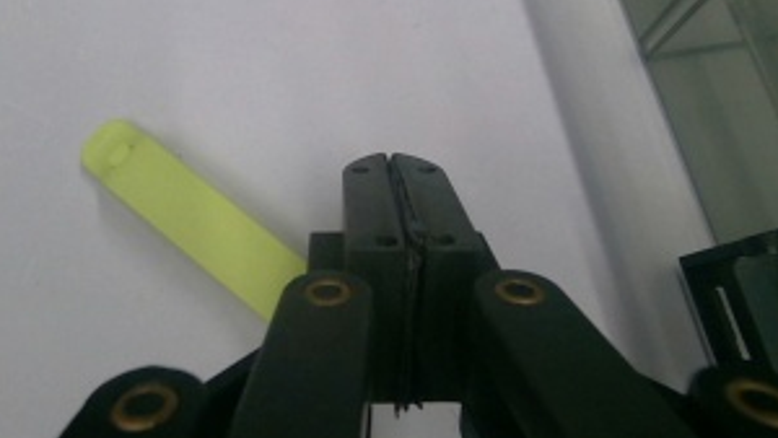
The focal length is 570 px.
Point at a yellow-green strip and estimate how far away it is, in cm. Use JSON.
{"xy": [136, 167], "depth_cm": 11.3}
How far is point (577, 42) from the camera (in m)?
0.129
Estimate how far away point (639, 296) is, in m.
0.111
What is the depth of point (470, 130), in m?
0.123
